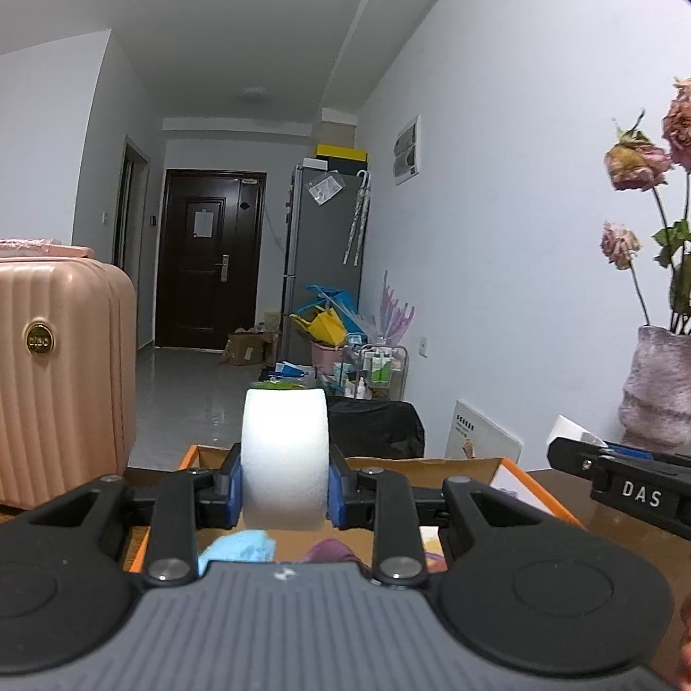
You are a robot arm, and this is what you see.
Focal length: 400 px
grip width for the white foam roll:
2.9 cm
the white foam roll maximum length:
5.0 cm
the pink suitcase at pixel [3, 363] distance from the cardboard box at pixel [426, 473]:
39.9 cm
the cardboard box at pixel [426, 473]/the white foam roll farther from lens:
The cardboard box
